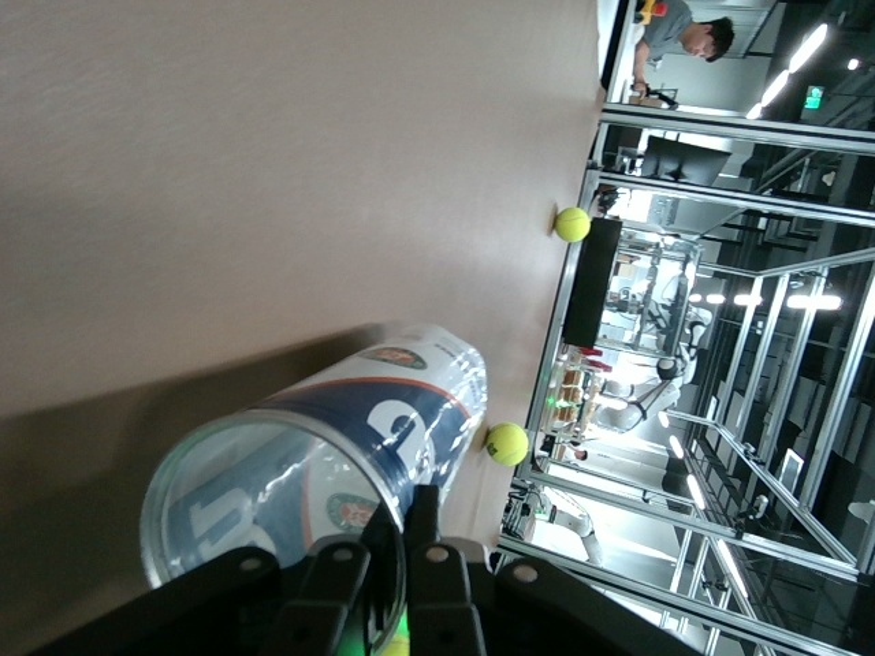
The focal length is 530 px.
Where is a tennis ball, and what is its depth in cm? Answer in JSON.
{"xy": [506, 440], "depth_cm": 84.6}
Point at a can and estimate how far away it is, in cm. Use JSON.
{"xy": [295, 470], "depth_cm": 20.0}
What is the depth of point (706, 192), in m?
1.859
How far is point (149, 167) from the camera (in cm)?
14.1
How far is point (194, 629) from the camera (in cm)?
9.5
